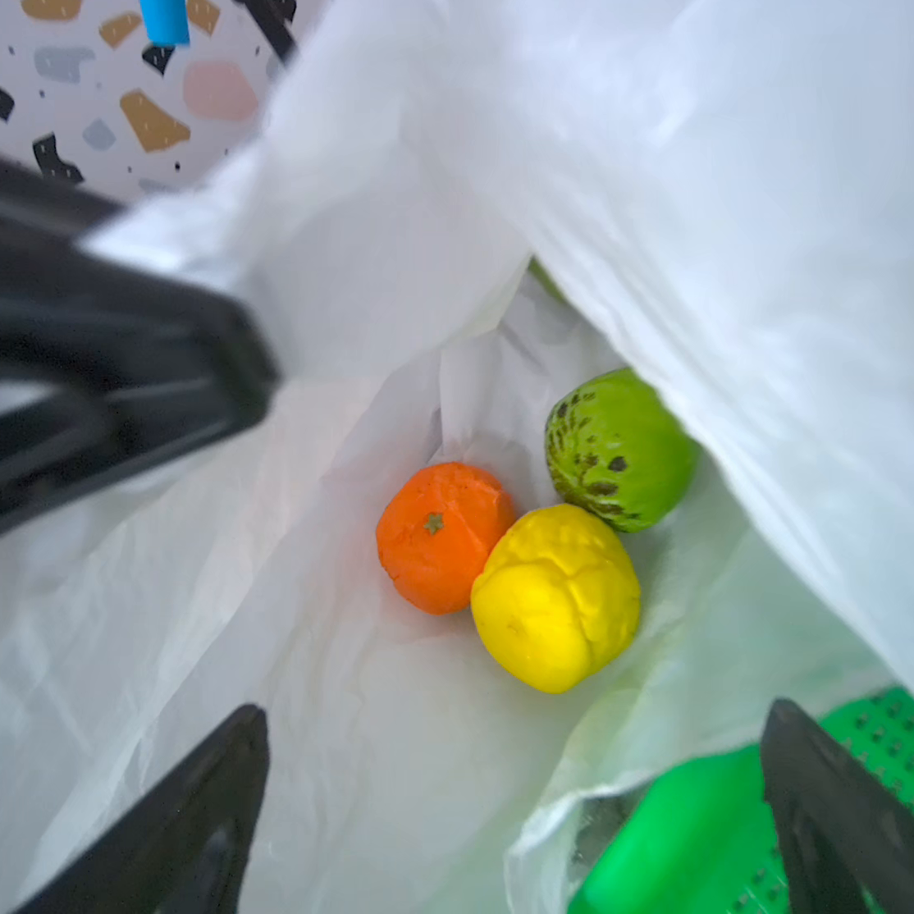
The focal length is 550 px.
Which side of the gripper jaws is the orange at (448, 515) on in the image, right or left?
left
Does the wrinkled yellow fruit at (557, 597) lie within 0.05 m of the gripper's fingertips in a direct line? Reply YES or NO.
NO
